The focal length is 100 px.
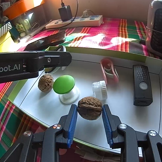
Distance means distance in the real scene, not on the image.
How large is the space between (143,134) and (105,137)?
59mm

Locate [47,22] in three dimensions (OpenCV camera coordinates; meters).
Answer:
(-0.224, -0.379, 0.547)

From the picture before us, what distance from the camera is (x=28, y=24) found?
0.442 m

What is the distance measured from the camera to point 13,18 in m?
0.395

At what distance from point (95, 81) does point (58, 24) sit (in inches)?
13.33

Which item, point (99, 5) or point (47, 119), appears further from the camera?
point (99, 5)

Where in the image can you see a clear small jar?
(100, 90)

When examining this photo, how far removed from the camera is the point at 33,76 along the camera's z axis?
6.4cm

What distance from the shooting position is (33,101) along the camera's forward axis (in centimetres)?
17.0

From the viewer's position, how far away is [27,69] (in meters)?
0.061

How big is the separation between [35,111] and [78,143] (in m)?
0.093

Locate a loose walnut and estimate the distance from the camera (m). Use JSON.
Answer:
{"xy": [45, 83], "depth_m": 0.160}

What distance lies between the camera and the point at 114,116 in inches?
3.58

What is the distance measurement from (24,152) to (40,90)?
12.8cm

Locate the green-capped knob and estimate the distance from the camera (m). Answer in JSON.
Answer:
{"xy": [64, 84], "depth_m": 0.139}

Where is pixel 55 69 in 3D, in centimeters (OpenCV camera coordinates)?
(-3.4, -1.5, 12.9)

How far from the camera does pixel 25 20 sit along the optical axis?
1.364ft

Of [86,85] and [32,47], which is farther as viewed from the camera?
[32,47]

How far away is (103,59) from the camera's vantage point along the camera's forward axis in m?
0.173

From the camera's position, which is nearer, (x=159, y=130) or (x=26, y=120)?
(x=159, y=130)

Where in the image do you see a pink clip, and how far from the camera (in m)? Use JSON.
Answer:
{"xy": [108, 71], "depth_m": 0.161}

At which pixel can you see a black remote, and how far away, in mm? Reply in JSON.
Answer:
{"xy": [141, 84], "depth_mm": 122}
